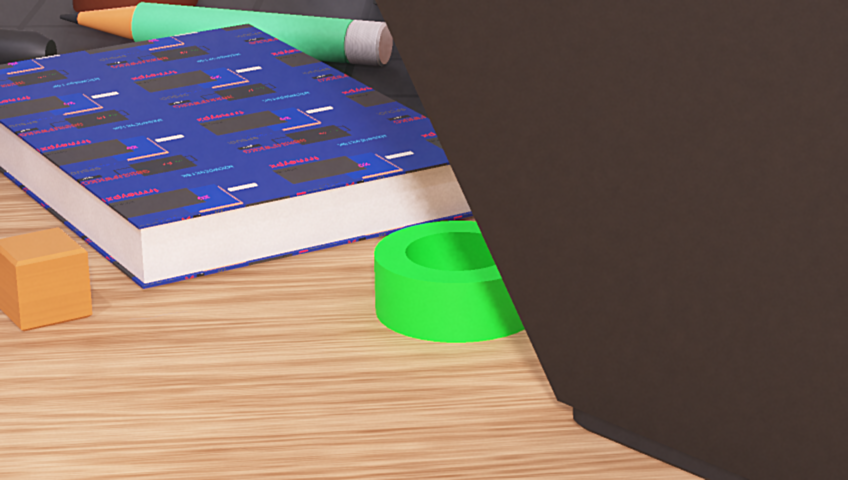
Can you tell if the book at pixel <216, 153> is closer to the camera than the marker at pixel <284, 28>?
yes
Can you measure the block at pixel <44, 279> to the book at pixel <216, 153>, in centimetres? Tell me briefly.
Roughly 10.4 centimeters in a straight line.
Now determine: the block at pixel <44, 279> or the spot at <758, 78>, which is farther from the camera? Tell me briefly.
I'd go with the block at pixel <44, 279>.
